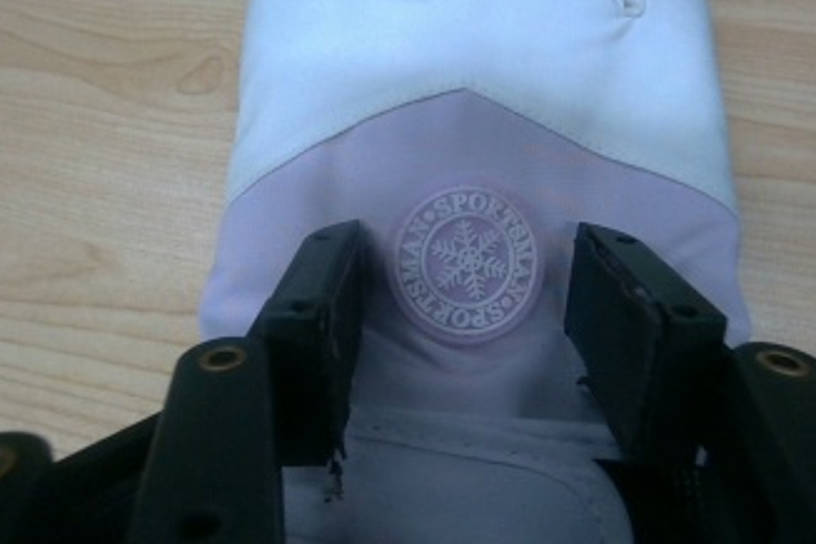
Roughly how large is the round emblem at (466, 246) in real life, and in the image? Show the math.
Physical span ≈ 2.5 cm
Opposite edges: (466, 188), (466, 340)
Span in pixels = 340 − 188 = 152 px
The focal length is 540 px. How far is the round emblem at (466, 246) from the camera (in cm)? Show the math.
Depth = focal length × physical span / span in pixels = 540 × 2.5 / 152 = 8.9 cm
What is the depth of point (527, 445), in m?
0.081
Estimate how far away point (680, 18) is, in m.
0.105
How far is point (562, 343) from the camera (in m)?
0.092
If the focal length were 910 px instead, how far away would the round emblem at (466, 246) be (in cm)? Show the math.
Depth = focal length × physical span / span in pixels = 910 × 2.5 / 152 = 15.0 cm
